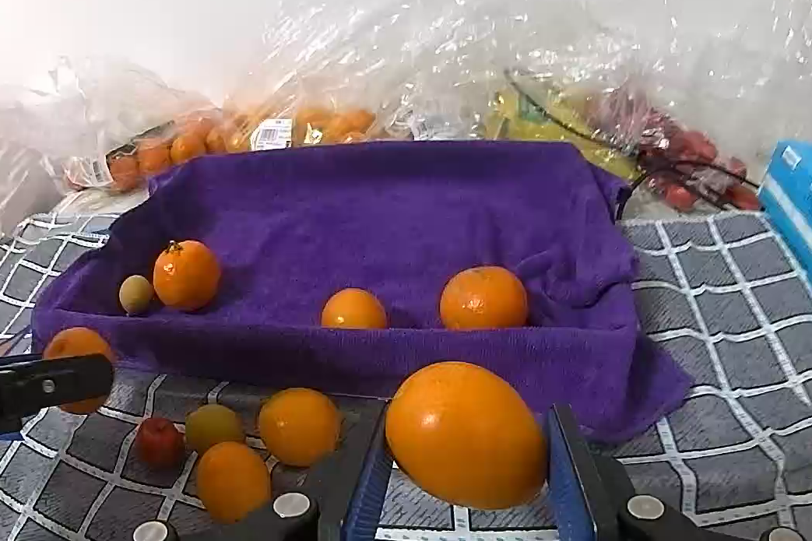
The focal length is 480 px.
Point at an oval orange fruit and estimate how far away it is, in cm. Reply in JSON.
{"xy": [461, 433], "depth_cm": 9.8}
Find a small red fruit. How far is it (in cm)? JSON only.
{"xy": [158, 440], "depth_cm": 17.5}
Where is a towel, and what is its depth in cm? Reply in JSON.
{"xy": [388, 219], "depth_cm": 33.2}
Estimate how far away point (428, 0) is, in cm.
38.3
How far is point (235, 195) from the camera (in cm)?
35.9
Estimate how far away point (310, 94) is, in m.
0.410
